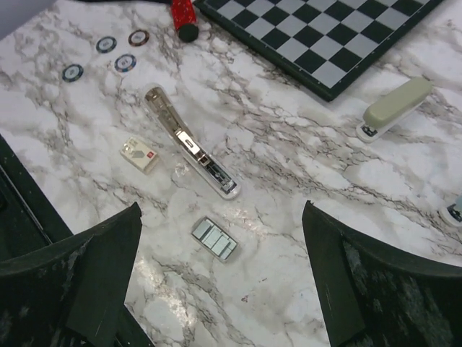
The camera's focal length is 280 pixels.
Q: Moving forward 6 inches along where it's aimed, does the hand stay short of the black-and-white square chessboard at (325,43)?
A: Yes.
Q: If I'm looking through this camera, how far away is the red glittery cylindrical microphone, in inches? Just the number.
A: 18.7
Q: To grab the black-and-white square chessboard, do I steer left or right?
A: right
